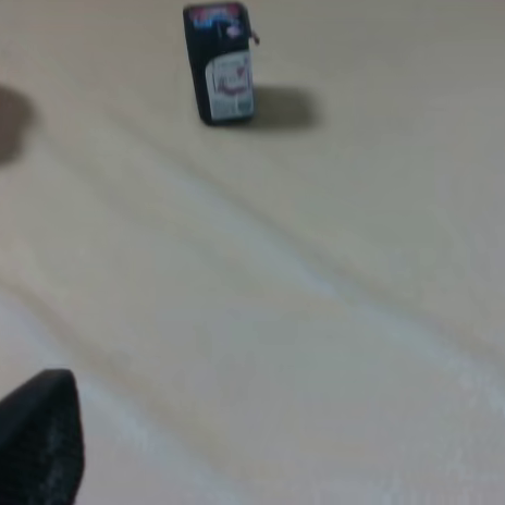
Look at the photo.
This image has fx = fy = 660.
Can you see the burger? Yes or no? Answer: No.
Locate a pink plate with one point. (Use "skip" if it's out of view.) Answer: skip
Do you have the box in sight? Yes or no? Answer: Yes.
